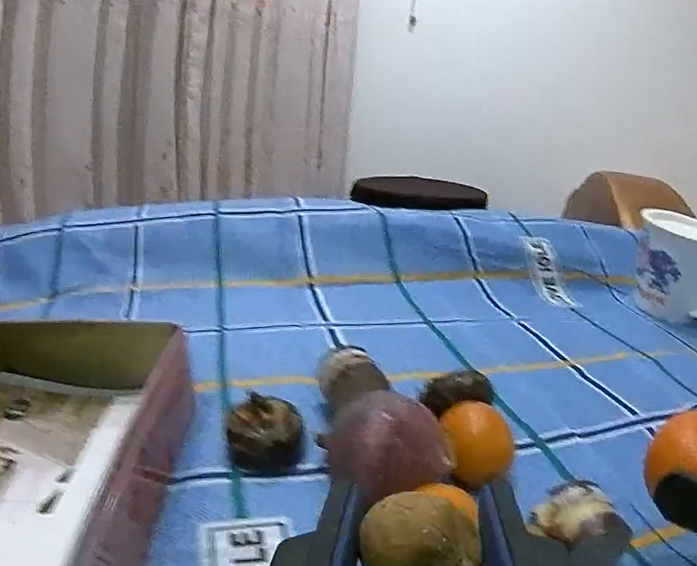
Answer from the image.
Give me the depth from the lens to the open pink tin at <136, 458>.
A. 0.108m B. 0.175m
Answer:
B. 0.175m
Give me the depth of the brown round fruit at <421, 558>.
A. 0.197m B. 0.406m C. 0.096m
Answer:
C. 0.096m
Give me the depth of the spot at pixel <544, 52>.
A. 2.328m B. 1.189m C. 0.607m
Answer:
A. 2.328m
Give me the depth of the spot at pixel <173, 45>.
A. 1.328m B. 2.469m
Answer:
A. 1.328m
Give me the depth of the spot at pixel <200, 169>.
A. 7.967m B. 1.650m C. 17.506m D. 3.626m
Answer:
B. 1.650m
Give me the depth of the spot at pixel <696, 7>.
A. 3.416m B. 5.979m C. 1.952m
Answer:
C. 1.952m
